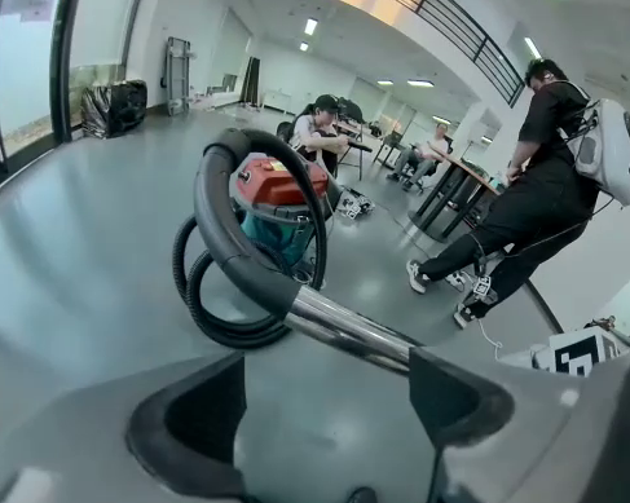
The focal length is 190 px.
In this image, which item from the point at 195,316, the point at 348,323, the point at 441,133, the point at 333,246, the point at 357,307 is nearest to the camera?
the point at 348,323

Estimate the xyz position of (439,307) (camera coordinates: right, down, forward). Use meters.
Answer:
(0.757, 0.342, 1.047)

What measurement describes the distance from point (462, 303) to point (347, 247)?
819mm

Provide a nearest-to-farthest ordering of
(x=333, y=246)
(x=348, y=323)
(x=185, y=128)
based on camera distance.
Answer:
(x=348, y=323) < (x=333, y=246) < (x=185, y=128)

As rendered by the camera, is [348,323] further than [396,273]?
No

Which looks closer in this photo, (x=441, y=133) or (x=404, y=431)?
(x=404, y=431)

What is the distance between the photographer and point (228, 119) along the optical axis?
2.701m

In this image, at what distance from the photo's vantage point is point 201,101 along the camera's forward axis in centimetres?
287.3

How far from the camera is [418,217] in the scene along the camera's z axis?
6.710ft

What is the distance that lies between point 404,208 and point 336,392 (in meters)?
2.091

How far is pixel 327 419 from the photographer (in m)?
0.486

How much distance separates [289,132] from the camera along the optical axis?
1.536 m

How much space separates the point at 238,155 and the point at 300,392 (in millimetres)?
631

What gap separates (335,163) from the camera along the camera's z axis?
4.925 feet

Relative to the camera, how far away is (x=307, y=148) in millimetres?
1338

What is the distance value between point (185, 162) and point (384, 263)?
161.6 cm

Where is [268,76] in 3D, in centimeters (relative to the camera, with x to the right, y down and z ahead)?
(-164.5, -587.4, 531.6)

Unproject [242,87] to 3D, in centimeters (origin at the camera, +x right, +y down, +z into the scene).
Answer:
(-249.2, -549.3, 532.7)

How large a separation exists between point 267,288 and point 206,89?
4.881 meters

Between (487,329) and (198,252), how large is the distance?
1806 millimetres

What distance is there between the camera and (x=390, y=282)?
105.7cm

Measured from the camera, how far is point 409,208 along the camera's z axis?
87.17 inches

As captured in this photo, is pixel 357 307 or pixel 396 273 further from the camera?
pixel 396 273
